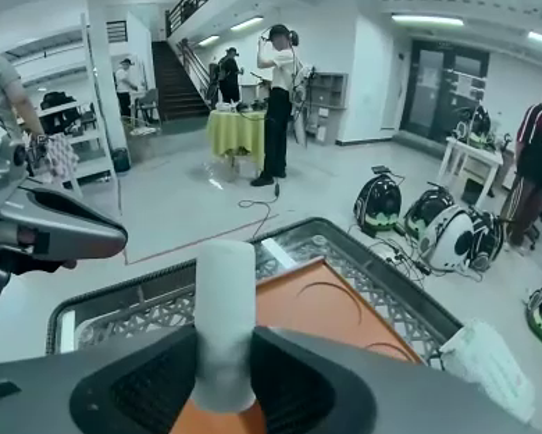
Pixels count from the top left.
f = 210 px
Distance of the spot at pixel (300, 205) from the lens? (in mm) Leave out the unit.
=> 1921
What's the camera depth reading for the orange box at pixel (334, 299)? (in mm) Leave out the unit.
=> 260
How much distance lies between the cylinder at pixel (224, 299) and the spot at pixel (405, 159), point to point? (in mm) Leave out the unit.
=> 4497
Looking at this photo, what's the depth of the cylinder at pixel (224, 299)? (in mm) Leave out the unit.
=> 93
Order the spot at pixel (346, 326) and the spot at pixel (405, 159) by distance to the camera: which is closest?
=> spot at pixel (346, 326)
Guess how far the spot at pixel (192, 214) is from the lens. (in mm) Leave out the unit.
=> 1655
